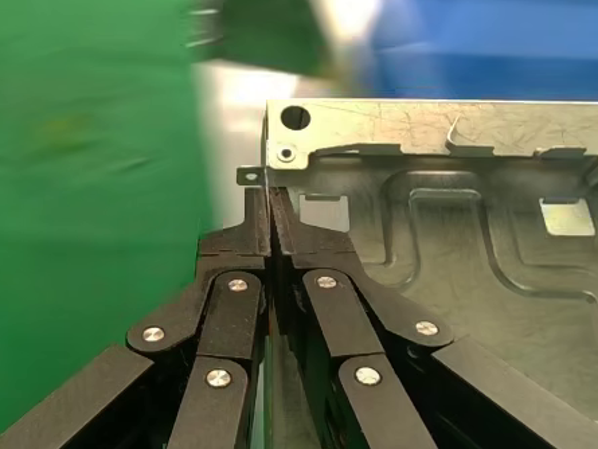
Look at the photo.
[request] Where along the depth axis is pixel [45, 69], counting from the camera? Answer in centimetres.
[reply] 54.8 cm
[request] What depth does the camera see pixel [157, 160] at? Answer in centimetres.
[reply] 54.8 cm
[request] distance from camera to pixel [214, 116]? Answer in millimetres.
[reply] 610 mm
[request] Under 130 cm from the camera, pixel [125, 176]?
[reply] yes
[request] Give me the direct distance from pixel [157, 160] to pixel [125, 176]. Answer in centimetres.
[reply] 3.8 cm
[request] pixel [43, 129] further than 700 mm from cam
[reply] no
